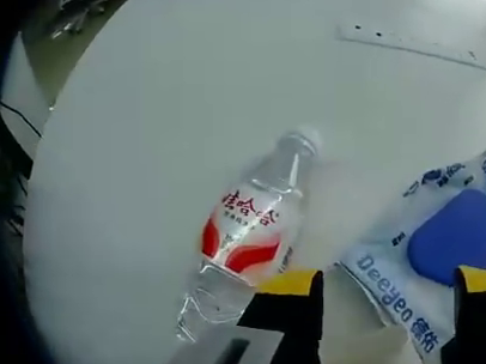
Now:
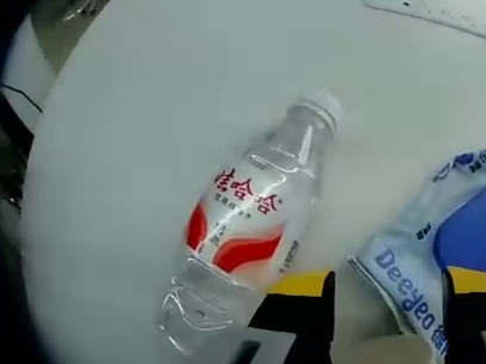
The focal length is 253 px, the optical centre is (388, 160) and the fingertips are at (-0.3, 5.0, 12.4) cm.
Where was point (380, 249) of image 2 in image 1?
[361, 254]
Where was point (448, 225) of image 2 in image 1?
[420, 233]
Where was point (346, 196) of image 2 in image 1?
[330, 211]
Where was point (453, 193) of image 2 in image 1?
[423, 205]
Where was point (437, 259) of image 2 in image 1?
[411, 262]
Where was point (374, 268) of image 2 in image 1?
[356, 270]
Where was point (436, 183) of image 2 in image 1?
[406, 198]
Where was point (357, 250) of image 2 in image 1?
[340, 256]
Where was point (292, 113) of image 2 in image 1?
[281, 144]
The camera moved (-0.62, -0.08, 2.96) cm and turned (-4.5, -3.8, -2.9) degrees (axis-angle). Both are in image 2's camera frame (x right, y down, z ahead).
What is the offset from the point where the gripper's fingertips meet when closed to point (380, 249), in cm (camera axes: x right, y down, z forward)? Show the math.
Match in image 1: (361, 254)
Lens distortion: too large to triangulate
Depth ≈ 14.2 cm
Right of the camera ≈ -0.5 cm
Down from the camera ≈ 5.2 cm
From the fingertips = (right, down, depth) - fingertips = (-0.5, 5.2, 14.2) - (-0.3, 5.0, 12.4) = (-0.2, 0.2, 1.8) cm
Would the fingertips close on that exact spot? no
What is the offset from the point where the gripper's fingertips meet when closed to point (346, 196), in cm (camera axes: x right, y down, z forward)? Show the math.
Match in image 1: (330, 211)
Lens distortion: small
Corrected for the turn = (330, 211) rotated by (4.5, 3.8, 2.9) degrees = (346, 188)
Parallax in y = 188 - 196 = -8 px, too small to triangulate
Depth ≈ 16.5 cm
Right of the camera = (x - centre x) × depth / focal length = (346 - 388) × 16.5 / 253 = -2.7 cm
Down from the camera = (y - centre y) × depth / focal length = (196 - 160) × 16.5 / 253 = 2.3 cm
From the fingertips = (right, down, depth) - fingertips = (-2.7, 2.3, 16.5) - (-0.3, 5.0, 12.4) = (-2.4, -2.7, 4.1) cm
Would the fingertips close on that exact spot? no
